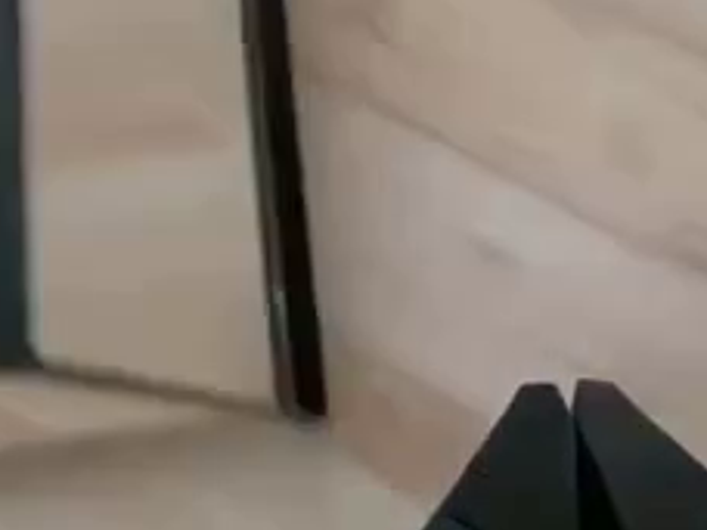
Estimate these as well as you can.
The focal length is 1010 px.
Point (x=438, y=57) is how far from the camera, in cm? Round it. 37 cm.
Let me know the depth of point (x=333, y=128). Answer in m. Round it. 0.37 m.
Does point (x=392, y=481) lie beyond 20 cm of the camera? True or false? True.
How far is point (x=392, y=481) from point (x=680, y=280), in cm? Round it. 12 cm.
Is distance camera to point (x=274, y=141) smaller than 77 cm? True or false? True.
